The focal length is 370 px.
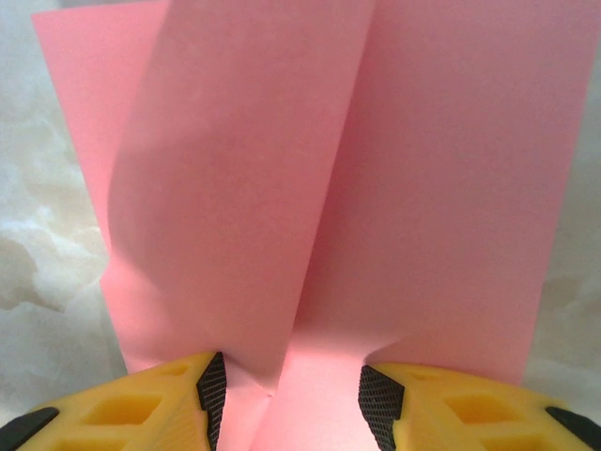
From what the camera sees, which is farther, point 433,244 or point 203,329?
point 203,329

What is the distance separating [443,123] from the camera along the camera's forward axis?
0.063m

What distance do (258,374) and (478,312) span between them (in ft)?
0.193

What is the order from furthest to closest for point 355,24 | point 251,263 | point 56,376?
1. point 56,376
2. point 251,263
3. point 355,24

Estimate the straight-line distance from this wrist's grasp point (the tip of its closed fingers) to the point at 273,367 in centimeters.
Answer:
0.9

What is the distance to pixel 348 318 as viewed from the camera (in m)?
0.084

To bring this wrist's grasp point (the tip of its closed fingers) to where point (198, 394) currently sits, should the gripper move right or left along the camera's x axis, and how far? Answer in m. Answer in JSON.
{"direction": "left", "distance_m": 0.021}

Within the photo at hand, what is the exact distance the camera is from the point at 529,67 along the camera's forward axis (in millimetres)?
56

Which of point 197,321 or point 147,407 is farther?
point 197,321

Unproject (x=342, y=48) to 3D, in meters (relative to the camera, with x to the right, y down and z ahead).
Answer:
(0.007, -0.031, 0.063)

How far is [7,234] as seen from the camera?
0.110m

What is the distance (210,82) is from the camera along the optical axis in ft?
0.238

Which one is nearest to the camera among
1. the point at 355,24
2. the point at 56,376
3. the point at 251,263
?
the point at 355,24

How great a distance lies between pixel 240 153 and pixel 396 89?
1.30 inches

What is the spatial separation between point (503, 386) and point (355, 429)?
0.143 feet

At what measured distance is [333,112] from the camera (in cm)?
6.8

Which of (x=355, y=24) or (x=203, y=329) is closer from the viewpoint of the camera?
(x=355, y=24)

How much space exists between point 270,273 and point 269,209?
0.052 feet

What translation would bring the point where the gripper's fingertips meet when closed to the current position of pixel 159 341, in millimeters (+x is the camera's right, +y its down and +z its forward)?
(-42, -3, 14)

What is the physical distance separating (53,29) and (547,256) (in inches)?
4.27

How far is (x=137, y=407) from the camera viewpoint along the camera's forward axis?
0.236ft

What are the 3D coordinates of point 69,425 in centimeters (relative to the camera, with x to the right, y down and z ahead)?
(-3.8, 3.2, 6.0)

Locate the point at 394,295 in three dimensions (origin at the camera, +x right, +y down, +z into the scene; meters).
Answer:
(0.020, 0.014, 0.078)

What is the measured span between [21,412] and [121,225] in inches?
4.83

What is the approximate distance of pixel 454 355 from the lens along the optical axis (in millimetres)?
78

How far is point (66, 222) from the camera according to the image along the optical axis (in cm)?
10.0

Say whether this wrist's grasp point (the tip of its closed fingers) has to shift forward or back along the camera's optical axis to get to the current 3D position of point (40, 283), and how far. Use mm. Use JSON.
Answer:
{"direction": "forward", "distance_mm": 22}
